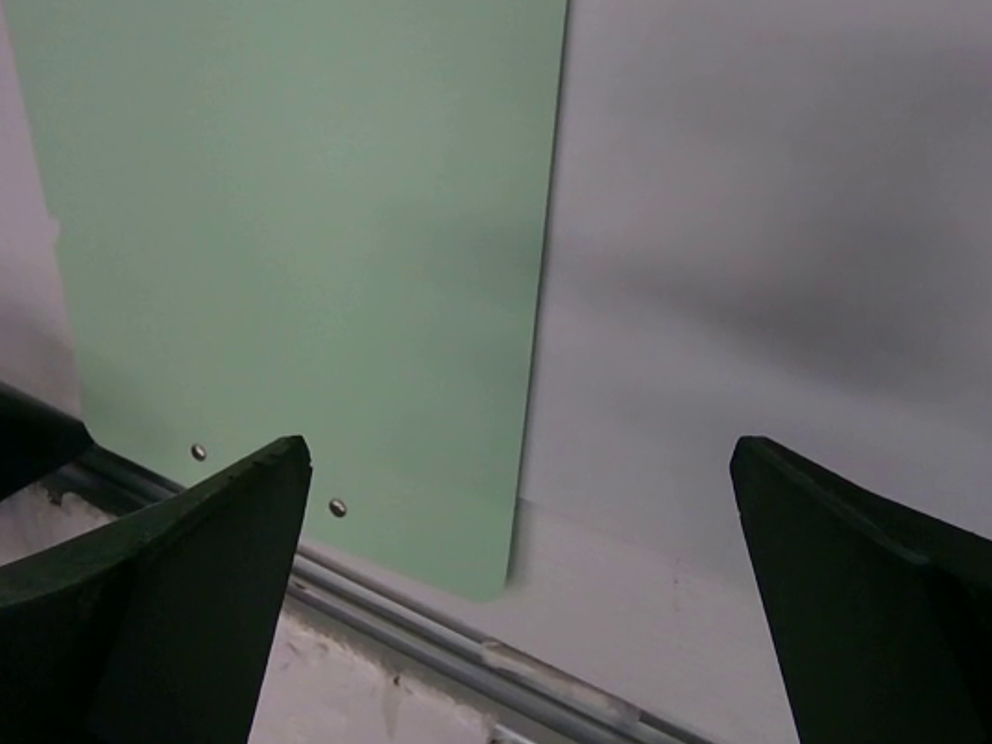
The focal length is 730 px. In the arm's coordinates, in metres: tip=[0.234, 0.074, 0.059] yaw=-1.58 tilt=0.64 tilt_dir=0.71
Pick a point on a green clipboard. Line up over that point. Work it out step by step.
Green clipboard: pixel (290, 95)
Going straight down, the gripper lands at: (632, 340)
Offset right in the picture ≈ -0.117 m
Offset up in the picture ≈ 0.067 m
Picture right, in the arm's axes = (cos(yaw), sin(yaw)) = (cos(-1.58), sin(-1.58)) = (-0.009, -1.000)
Picture up, in the arm's axes = (-sin(yaw), cos(yaw)) = (1.000, -0.009)
Move = offset right × picture right + offset up × picture up = -0.117 × (-0.009, -1.000) + 0.067 × (1.000, -0.009) = (0.068, 0.116) m
New position = tip + move = (0.234, 0.074) + (0.068, 0.116) = (0.302, 0.190) m
Length of the move = √(0.068² + 0.116²) = 0.134 m
Lined up before the move (within 0.02 m)? 0.134 ≥ 0.02, so no
